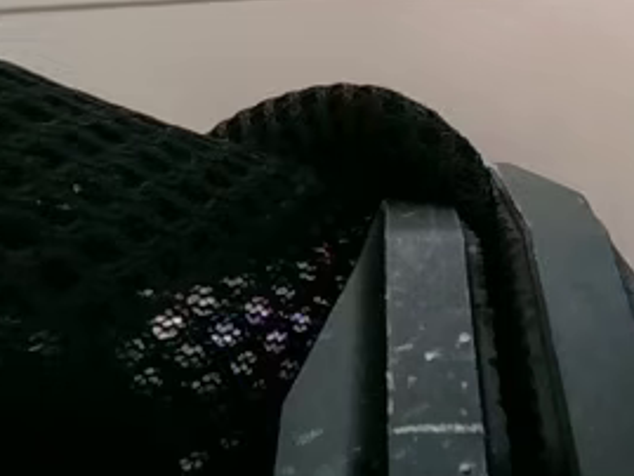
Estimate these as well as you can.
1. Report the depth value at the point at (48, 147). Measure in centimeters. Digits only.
9.6
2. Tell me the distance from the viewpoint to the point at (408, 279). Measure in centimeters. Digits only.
7.4
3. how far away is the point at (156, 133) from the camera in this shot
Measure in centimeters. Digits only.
10.5
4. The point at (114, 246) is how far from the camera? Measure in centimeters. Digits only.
8.7
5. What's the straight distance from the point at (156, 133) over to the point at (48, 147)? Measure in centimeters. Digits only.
1.3
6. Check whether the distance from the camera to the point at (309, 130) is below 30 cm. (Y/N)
Y
